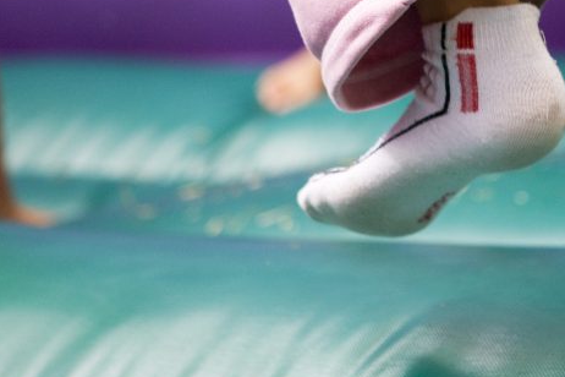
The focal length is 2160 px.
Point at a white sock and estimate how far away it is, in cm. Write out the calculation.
Position in the image: (451, 124)
Opposite edges: (338, 224), (544, 42)
Span in the image = √((544 - 338)² + (224 - 42)²) = 275 px
Actual span ≈ 15.5 cm
Depth = focal length × actual span / span in the image = 2160 × 15.5 / 275 = 121.7 cm
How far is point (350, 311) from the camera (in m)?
1.38
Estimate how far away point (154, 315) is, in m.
1.42
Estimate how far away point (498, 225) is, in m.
1.67
